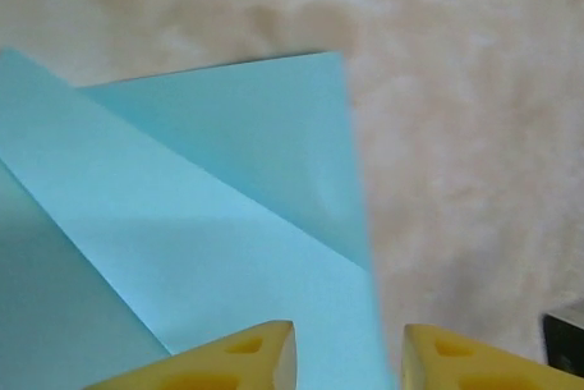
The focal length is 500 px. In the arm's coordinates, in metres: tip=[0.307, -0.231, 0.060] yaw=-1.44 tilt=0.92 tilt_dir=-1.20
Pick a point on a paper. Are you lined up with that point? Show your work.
Paper: at (207, 265)
Spot straight below the gripper: (203, 277)
Gap right in the picture ~ 0.001 m
Gap up in the picture ~ 0.002 m
Picture right, in the arm's axes = (cos(yaw), sin(yaw)) = (cos(-1.44), sin(-1.44)) = (0.130, -0.991)
Picture up, in the arm's axes = (-sin(yaw), cos(yaw)) = (0.991, 0.130)
Move = gap right * picture right + gap up * picture up = 0.001 * (0.130, -0.991) + 0.002 * (0.991, 0.130) = (0.002, -0.001) m
New position = tip + move = (0.307, -0.231) + (0.002, -0.001) = (0.309, -0.232) m
Length of the move = sqrt(0.002**2 + (-0.001)**2) = 0.002 m
Lined up (within 0.02 m)? 0.002 < 0.02, so yes
